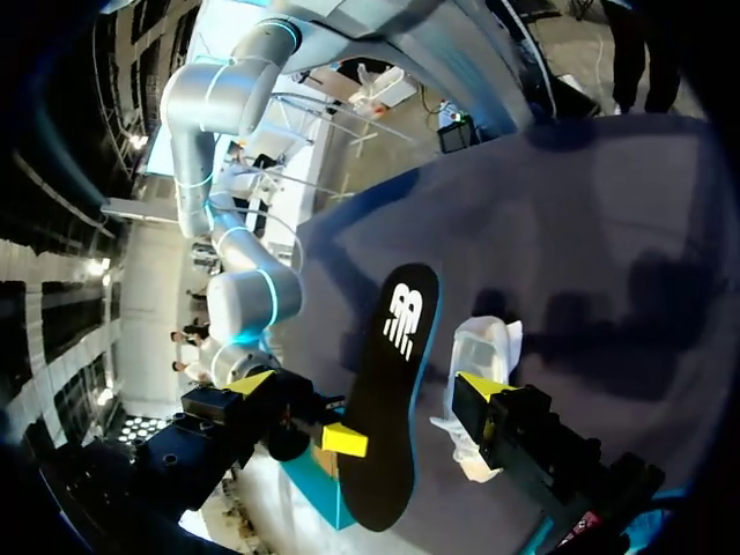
(1) What's the camera's distance to the spot at 408,95? No need to be exact.
Solution: 1683 mm
(2) Tell me how far into the scene the spot at 532,295 sits, measured from the camera. No need to be exact.
Solution: 321 mm
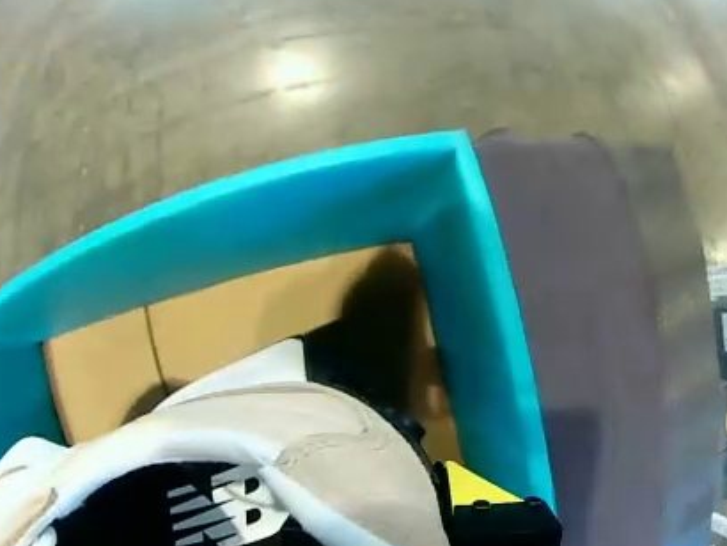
(3) What's the camera's distance to the spot at 208,85? No need to be exact.
Solution: 1141 mm
(4) Tell me how far into the scene the spot at 648,481 sits, measured from the camera. No need to be exact.
Solution: 244 mm
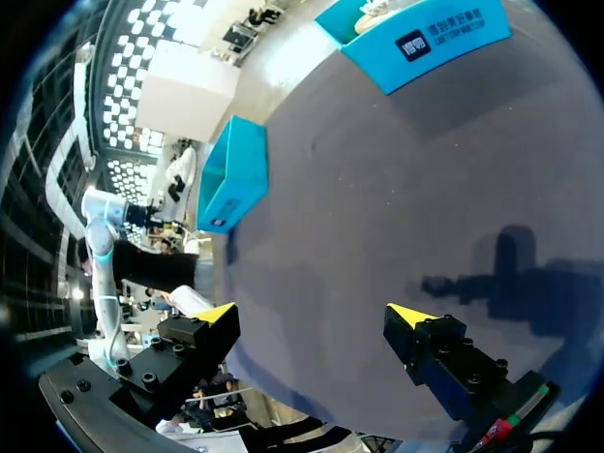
(5) What's the camera's distance to the spot at 223,201? No need to be exact.
Solution: 607 mm
(6) Tell me how far into the scene the spot at 433,301 sits, measured from the camera. No need to be exact.
Solution: 225 mm
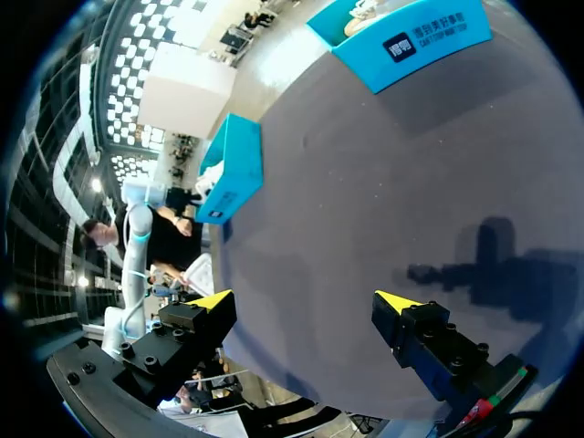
(7) What's the camera's distance to the spot at 365,278? No need to be exact.
Solution: 307 mm
(8) Tell me how far into the scene the spot at 318,263 sits, measured from the camera. No need to be exact.
Solution: 390 mm
